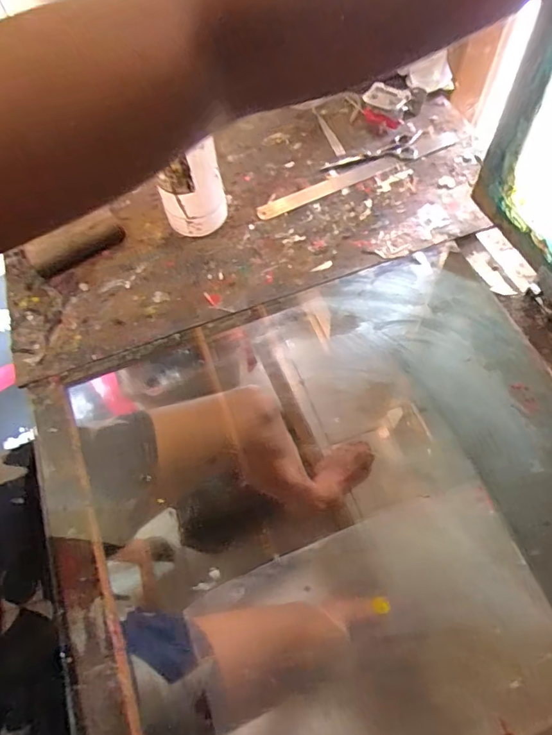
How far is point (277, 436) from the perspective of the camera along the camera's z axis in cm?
63.8

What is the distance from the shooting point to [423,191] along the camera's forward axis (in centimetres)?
68.5

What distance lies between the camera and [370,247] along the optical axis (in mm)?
643

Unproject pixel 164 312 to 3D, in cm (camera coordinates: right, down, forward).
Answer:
(-14.2, -7.1, 61.1)

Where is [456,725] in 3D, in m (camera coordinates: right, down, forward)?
(0.148, 0.294, 0.392)

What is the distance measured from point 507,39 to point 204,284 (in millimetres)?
594

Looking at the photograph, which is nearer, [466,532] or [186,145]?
[186,145]

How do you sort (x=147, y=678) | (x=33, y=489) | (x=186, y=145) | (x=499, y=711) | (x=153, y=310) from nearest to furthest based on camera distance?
1. (x=186, y=145)
2. (x=499, y=711)
3. (x=147, y=678)
4. (x=33, y=489)
5. (x=153, y=310)

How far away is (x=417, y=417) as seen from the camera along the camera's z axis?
1.695 feet

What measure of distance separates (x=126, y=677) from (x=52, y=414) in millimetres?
285

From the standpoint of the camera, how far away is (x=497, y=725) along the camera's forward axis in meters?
0.391

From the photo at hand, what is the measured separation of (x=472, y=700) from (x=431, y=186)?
24.26 inches

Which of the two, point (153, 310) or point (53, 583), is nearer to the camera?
point (53, 583)

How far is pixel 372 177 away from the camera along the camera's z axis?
0.703 m

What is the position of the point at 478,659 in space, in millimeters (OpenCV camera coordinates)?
(176, 254, 414)

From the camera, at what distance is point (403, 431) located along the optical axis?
20.07 inches

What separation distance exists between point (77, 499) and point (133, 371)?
530mm

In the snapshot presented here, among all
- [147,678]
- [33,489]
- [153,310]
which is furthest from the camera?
[153,310]

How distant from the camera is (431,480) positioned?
48.0 centimetres

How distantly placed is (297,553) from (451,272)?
401 mm

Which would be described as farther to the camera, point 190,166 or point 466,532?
point 190,166

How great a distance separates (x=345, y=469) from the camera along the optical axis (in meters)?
0.501

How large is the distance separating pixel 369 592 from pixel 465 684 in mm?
103
